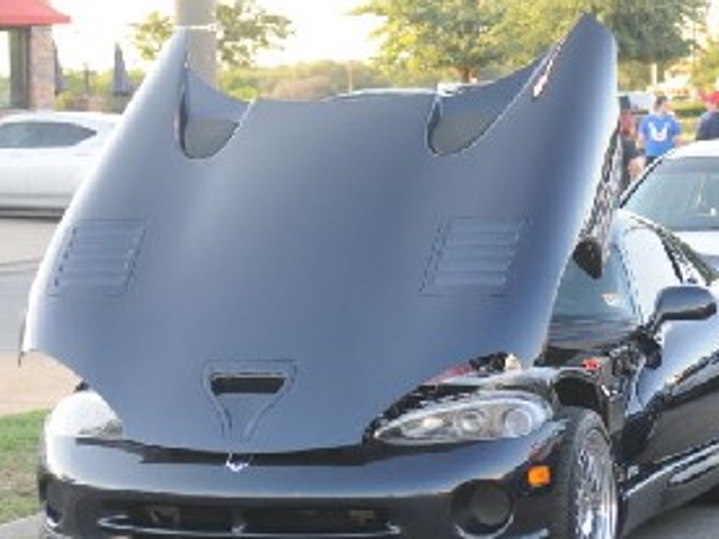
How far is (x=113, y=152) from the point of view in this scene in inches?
331

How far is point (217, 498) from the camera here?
22.9ft

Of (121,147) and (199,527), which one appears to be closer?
(199,527)

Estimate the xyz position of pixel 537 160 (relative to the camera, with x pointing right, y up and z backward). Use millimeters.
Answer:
(642, 394, -7893)

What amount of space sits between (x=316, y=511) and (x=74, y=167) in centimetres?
2492

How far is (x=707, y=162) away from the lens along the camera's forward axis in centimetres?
1323

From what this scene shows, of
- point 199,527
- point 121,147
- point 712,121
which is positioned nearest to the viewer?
point 199,527

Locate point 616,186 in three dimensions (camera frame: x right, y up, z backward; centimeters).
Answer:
(97, 31, -827)

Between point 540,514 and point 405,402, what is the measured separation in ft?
1.89

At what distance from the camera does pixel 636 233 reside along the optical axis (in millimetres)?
9141

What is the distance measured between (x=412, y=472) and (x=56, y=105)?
4423 cm

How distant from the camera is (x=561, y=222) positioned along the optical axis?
7.79m

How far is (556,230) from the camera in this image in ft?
25.4

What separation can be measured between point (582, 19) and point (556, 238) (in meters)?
1.10

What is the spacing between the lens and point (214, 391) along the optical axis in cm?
732

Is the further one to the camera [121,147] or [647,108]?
[647,108]

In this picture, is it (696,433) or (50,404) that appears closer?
(696,433)

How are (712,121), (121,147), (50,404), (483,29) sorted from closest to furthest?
(121,147) → (50,404) → (712,121) → (483,29)

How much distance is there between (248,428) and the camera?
280 inches

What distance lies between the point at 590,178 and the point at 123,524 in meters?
2.14

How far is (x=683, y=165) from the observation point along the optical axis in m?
13.4

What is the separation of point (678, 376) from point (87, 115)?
24.6 m

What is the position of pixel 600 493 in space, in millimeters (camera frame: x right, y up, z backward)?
(844, -785, -7658)
